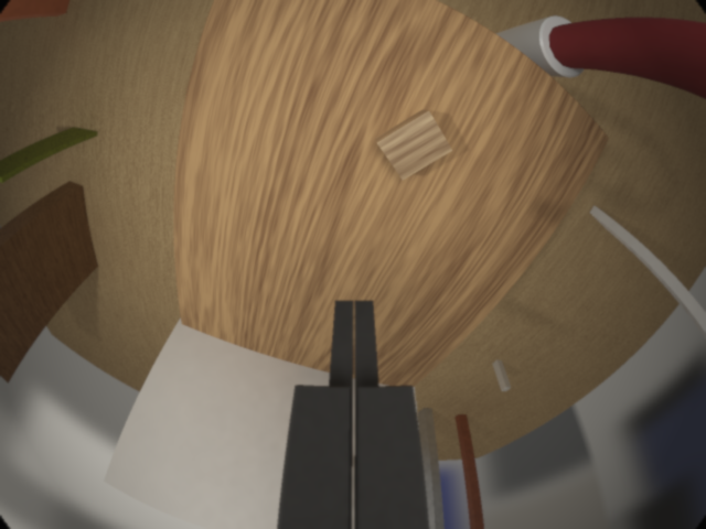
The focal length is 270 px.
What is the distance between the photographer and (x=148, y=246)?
1.405 meters

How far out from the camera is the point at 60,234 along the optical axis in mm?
1012

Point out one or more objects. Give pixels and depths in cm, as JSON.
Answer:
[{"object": "block", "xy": [414, 143], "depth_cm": 28.1}]

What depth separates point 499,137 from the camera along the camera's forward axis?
0.971ft

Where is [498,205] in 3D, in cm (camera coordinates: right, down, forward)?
(21.6, -8.8, 35.4)

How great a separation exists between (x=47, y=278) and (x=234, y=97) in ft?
6.625

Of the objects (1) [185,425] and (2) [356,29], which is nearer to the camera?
(2) [356,29]

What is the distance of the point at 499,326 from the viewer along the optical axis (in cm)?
170.6

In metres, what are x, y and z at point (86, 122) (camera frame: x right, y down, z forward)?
(-1.620, -0.862, 0.887)

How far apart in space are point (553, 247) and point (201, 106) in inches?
68.73

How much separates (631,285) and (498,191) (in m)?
2.535

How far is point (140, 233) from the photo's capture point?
4.420 feet

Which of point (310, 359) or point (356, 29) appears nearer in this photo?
point (356, 29)

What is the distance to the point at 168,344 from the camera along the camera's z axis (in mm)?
492

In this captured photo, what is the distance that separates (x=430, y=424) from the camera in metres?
2.308

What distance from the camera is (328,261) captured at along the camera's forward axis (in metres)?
0.425

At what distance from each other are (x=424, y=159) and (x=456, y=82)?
114 mm

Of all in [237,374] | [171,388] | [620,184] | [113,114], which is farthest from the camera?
[620,184]
